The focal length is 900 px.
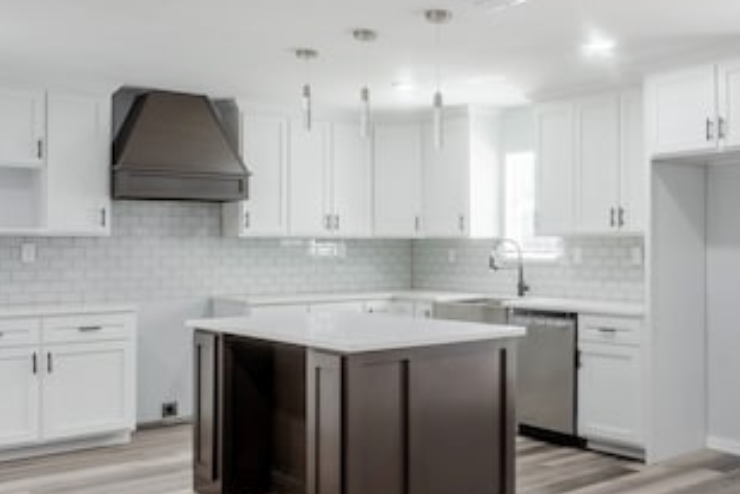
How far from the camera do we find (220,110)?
7.05 meters

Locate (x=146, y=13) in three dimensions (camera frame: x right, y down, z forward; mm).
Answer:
(-1031, -1109, 4475)

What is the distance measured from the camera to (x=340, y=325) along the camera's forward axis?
4.45 m

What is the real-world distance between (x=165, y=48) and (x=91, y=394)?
232cm

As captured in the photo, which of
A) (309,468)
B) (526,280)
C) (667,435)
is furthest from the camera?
(526,280)

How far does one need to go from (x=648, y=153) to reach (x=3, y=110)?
4.07 metres

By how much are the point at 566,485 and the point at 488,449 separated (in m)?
0.93

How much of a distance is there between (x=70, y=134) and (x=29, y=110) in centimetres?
28

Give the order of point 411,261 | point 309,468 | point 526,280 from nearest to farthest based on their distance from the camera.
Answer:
point 309,468 < point 526,280 < point 411,261

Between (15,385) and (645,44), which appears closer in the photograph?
(645,44)

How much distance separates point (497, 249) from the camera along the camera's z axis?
724 centimetres

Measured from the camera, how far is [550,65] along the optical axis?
5.33 metres

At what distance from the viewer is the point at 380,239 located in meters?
8.03

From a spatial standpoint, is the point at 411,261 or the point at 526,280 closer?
the point at 526,280

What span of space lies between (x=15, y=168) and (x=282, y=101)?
1.83 metres

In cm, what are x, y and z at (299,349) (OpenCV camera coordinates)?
(-33, 51, 461)

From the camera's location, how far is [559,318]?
19.1 ft

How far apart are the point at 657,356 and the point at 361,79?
2.61 metres

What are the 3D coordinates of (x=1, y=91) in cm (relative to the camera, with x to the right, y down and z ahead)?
(-229, -99, 615)

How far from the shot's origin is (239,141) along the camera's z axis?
22.9ft

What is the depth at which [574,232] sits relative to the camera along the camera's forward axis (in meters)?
6.02

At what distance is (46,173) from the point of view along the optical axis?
20.6 ft

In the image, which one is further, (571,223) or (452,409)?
(571,223)
